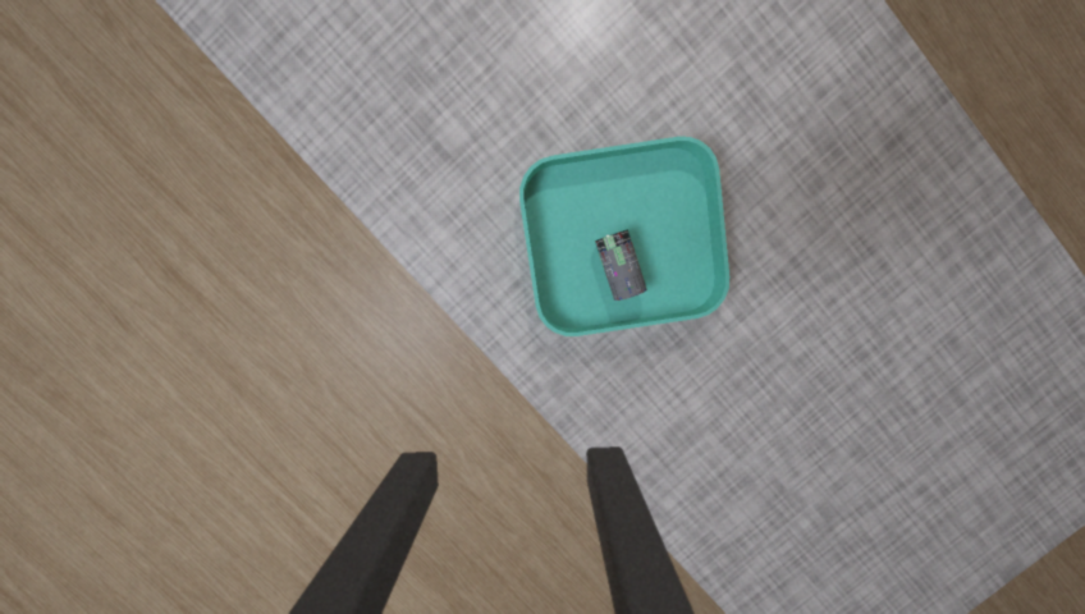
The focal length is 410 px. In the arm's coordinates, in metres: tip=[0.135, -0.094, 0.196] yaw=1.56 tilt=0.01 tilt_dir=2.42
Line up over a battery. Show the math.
Battery: pixel (621, 265)
Where the gripper would land: (529, 323)
Gap right in the picture ≈ 0.086 m
Gap up in the picture ≈ 0.058 m
Picture right, in the arm's axes = (cos(yaw), sin(yaw)) = (cos(1.56), sin(1.56)) = (0.011, 1.000)
Picture up, in the arm's axes = (-sin(yaw), cos(yaw)) = (-1.000, 0.011)
Move = gap right * picture right + gap up * picture up = 0.086 * (0.011, 1.000) + 0.058 * (-1.000, 0.011) = (-0.057, 0.087) m
Goal = tip + move = (0.135, -0.094) + (-0.057, 0.087) = (0.078, -0.007) m
Distance to move = sqrt((-0.057)^2 + 0.087^2) = 0.104 m
Lined up before the move (within 0.02 m)? 0.104 >= 0.02, so no
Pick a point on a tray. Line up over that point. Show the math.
Tray: pixel (657, 218)
Where the gripper would land: (529, 323)
Gap right in the picture ≈ 0.129 m
Gap up in the picture ≈ 0.102 m
Picture right, in the arm's axes = (cos(yaw), sin(yaw)) = (cos(1.56), sin(1.56)) = (0.011, 1.000)
Picture up, in the arm's axes = (-sin(yaw), cos(yaw)) = (-1.000, 0.011)
Move = gap right * picture right + gap up * picture up = 0.129 * (0.011, 1.000) + 0.102 * (-1.000, 0.011) = (-0.101, 0.130) m
Goal = tip + move = (0.135, -0.094) + (-0.101, 0.130) = (0.034, 0.036) m
Distance to move = sqrt((-0.101)^2 + 0.130^2) = 0.165 m
Lined up before the move (within 0.02 m)? 0.165 >= 0.02, so no
